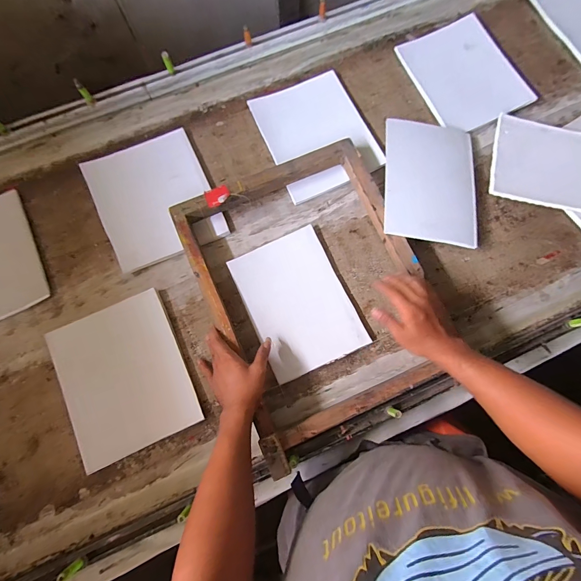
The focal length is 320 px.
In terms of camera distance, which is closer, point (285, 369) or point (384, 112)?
point (285, 369)

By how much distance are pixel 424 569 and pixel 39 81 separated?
1360mm

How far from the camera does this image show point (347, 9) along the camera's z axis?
0.763m

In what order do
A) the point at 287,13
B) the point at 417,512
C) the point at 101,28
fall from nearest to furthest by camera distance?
the point at 417,512 < the point at 101,28 < the point at 287,13

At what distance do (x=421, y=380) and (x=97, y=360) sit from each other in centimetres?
59.3

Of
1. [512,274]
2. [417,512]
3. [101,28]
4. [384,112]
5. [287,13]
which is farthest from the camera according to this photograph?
[287,13]

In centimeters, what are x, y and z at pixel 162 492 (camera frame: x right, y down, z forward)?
(-22.7, 36.0, 57.0)

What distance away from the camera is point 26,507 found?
0.563 metres

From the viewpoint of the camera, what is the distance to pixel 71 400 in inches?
23.26

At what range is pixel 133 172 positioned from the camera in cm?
67.8

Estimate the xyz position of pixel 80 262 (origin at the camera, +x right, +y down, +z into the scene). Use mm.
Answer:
(-420, -54, 663)

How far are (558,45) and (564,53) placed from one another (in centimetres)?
2.2

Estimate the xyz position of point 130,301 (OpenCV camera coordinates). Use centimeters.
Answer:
(-30.8, 2.2, 63.2)

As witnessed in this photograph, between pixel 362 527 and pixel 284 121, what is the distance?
29.47 inches

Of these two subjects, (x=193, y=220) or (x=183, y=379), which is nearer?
(x=183, y=379)

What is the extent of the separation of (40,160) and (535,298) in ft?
3.472

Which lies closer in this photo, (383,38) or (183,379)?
(183,379)

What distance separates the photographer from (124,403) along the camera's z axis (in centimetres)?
59.4

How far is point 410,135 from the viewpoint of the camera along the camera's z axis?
2.216 feet

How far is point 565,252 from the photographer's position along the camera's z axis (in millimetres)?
642

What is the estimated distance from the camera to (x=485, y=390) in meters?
0.437

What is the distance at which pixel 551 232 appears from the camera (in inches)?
25.87

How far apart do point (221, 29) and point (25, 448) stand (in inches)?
47.07
